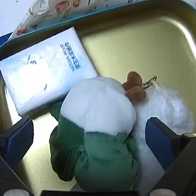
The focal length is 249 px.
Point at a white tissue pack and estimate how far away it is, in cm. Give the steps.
Location: (45, 70)
Opposite edges: (9, 92), (86, 53)
Size in the image = √((86 - 9)² + (92 - 53)²) = 86 px
Physical size ≈ 7.1 cm
Distance from the camera = focal length × physical size / size in the image = 249 × 7.1 / 86 = 20.6 cm
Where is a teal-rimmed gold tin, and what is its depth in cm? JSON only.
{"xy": [195, 33], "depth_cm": 22.3}
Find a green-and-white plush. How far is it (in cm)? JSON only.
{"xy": [99, 124], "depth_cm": 15.6}
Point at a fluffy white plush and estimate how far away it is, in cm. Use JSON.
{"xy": [168, 114], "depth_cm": 16.7}
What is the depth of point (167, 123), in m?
0.168
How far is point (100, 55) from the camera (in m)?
0.229
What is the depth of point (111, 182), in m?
0.157
